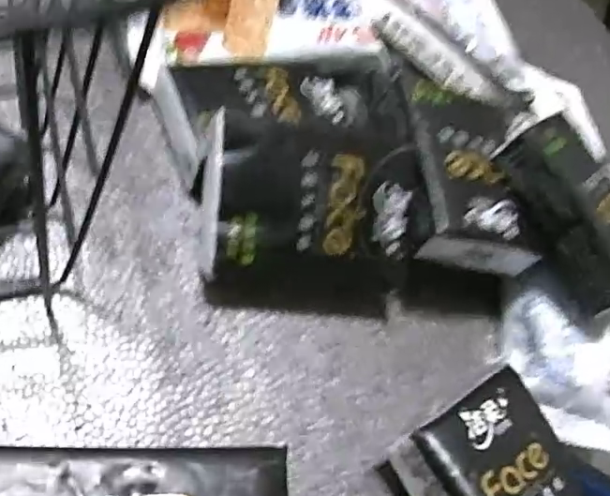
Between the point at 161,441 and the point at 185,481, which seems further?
the point at 161,441

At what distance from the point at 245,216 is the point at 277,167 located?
2.1cm

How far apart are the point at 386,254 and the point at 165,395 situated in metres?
0.092

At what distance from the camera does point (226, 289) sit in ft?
0.642

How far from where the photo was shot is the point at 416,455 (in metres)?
0.180

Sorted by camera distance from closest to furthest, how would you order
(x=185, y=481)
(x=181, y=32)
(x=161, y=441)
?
(x=185, y=481)
(x=161, y=441)
(x=181, y=32)

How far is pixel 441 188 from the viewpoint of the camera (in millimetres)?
209

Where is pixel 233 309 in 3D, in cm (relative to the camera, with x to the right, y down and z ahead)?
(-2.4, 2.1, 19.3)

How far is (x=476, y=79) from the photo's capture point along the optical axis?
10.49 inches

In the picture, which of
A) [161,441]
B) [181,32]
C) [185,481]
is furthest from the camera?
[181,32]

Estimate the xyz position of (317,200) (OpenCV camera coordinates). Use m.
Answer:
(0.005, -0.016, 0.198)

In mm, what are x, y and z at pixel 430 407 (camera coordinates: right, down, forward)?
(49, 56, 205)

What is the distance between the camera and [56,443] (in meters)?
0.146

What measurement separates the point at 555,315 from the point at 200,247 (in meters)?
0.152

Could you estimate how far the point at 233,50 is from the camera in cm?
23.1

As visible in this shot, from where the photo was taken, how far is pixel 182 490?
108mm

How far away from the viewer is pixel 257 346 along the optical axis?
7.45 inches

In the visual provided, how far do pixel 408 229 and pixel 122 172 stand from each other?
106mm

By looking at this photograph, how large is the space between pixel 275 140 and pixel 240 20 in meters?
0.074

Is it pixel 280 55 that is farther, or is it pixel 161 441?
pixel 280 55

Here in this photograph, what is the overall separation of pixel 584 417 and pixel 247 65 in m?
0.206

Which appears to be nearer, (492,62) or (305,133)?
(305,133)

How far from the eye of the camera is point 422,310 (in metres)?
0.223
